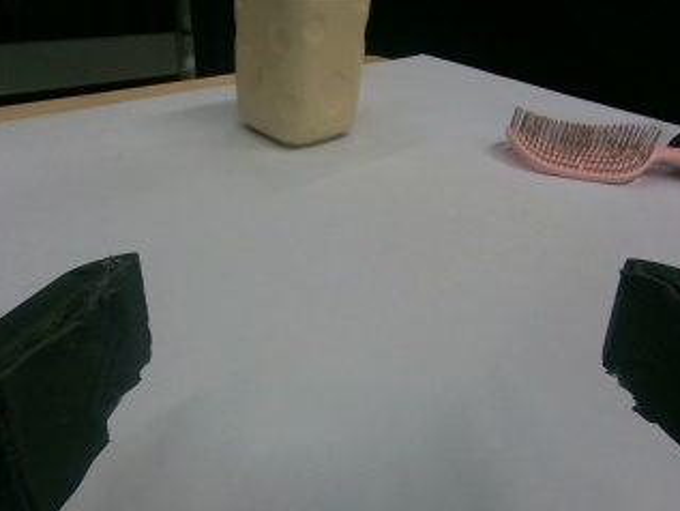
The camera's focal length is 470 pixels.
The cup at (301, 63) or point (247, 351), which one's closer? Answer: Point (247, 351) is closer.
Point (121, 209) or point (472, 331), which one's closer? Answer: Point (472, 331) is closer.
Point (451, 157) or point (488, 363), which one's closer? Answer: Point (488, 363) is closer.
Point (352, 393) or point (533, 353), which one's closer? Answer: Point (352, 393) is closer.
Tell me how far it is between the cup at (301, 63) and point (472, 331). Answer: My estimate is 22.3 cm.
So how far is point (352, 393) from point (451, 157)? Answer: That's roughly 26.5 cm.
